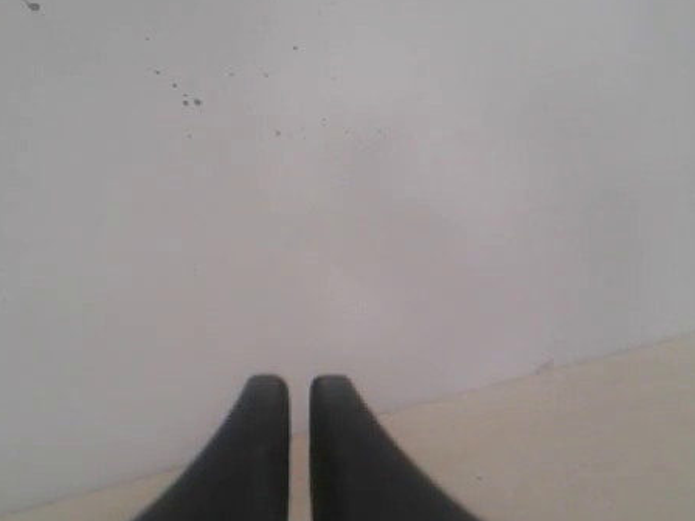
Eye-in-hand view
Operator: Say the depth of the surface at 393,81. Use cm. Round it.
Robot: 65 centimeters
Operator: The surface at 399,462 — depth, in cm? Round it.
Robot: 9 centimeters
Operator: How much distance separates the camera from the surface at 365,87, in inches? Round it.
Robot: 25 inches
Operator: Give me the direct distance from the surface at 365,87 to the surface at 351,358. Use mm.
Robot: 241 millimeters
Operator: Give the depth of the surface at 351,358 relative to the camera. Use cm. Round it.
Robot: 69 centimeters
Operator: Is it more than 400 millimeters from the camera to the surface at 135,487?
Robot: yes
